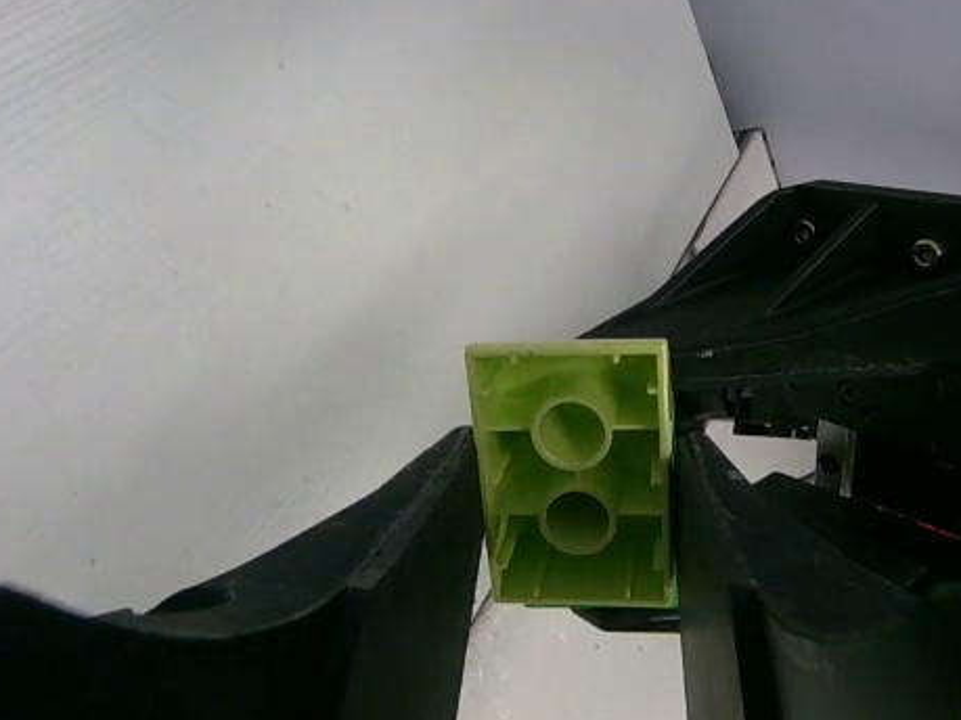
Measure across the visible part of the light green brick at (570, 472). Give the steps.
Physical span ≈ 4.5 cm
Opposite edges: (569, 342), (572, 604)
Span in the image = √((572 − 569)² + (604 − 342)²) = 262 px
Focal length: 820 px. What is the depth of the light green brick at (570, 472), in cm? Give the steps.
Distance from the camera = focal length × physical span / span in the image = 820 × 4.5 / 262 = 14.1 cm
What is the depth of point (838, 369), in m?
0.149
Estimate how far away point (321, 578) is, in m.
0.081
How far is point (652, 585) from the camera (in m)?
0.140
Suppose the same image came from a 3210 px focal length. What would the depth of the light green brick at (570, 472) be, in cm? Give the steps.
Distance from the camera = focal length × physical span / span in the image = 3210 × 4.5 / 262 = 55.1 cm
